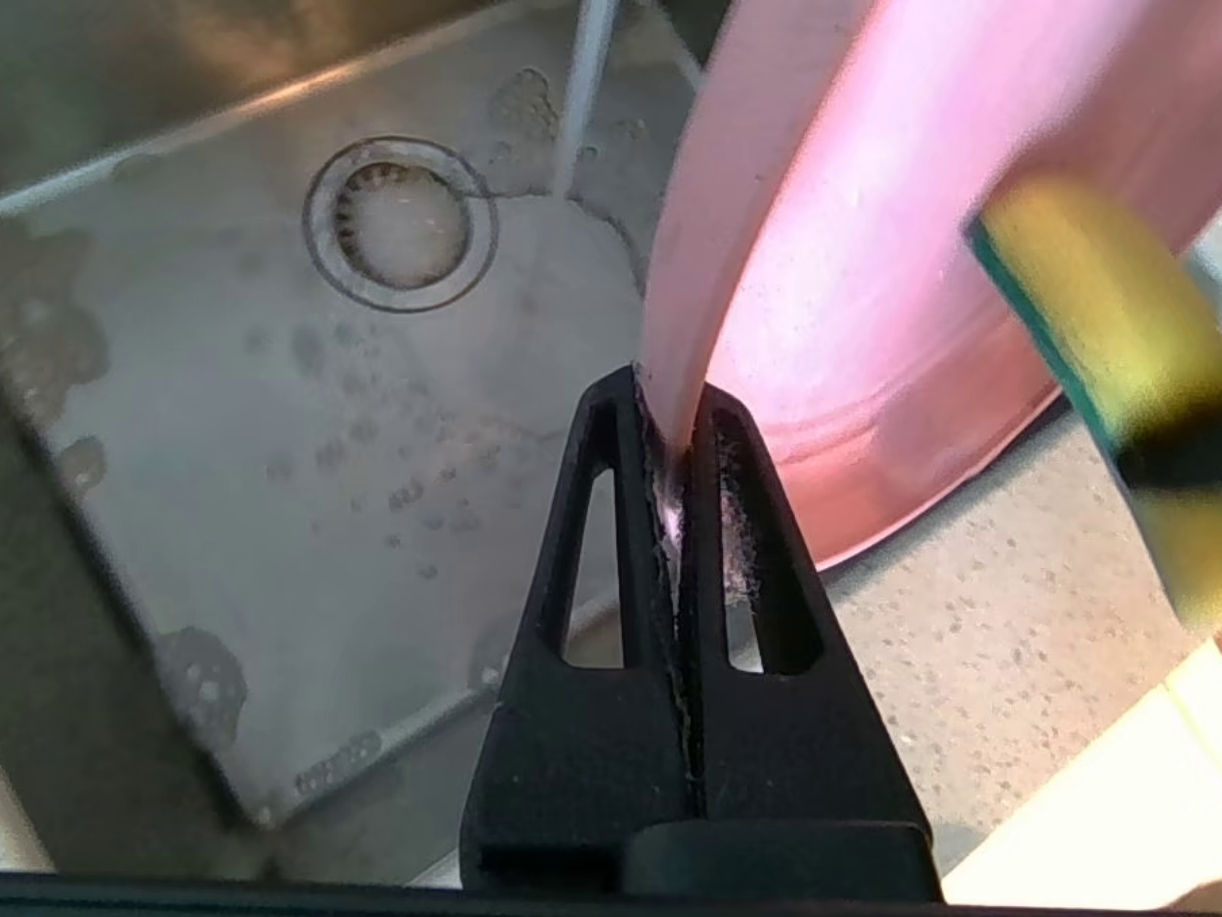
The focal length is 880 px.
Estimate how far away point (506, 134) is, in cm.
57.9
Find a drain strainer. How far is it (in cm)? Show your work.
Position in the image: (398, 200)
Opposite edges: (304, 224), (495, 224)
Size in pixels = 495 − 304 = 191 px
Physical size ≈ 11.7 cm
Depth = focal length × physical size ÷ size in pixels = 880 × 11.7 ÷ 191 = 53.9 cm
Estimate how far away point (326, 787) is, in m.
0.461
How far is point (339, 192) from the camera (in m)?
0.543
